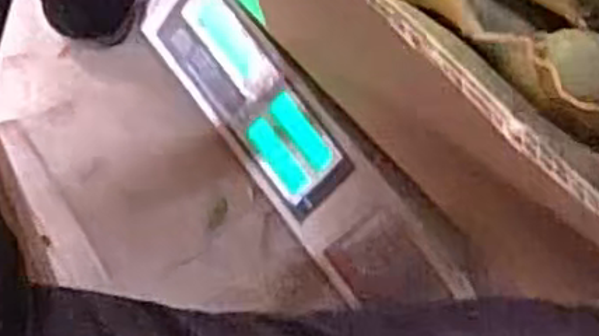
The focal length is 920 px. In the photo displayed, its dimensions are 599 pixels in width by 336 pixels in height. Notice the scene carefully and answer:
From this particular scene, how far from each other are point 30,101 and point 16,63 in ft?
0.105

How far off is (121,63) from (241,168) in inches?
5.00

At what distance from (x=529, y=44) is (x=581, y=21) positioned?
0.034 m

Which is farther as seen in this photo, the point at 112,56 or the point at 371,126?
the point at 112,56

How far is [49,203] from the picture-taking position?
2.327 ft

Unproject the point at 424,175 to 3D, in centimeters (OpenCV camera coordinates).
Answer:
(7.8, 0.5, 57.0)

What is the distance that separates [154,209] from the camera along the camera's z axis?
2.332 feet

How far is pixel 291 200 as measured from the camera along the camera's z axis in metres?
0.666

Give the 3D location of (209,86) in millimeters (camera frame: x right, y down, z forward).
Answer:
(-67, -61, 693)

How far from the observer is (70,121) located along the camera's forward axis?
2.365ft

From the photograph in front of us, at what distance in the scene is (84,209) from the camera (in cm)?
71.7

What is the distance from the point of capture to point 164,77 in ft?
2.358

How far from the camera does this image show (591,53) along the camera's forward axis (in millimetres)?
483

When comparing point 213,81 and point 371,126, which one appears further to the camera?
point 213,81

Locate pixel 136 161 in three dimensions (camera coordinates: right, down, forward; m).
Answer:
(-0.122, -0.006, 0.714)

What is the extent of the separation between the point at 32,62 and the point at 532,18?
40.0cm

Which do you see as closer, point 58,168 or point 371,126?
point 371,126

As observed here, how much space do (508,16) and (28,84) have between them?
0.392 metres

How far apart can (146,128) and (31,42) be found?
0.364 feet

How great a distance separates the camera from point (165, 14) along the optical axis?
700 millimetres

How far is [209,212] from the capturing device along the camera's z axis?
0.705 m
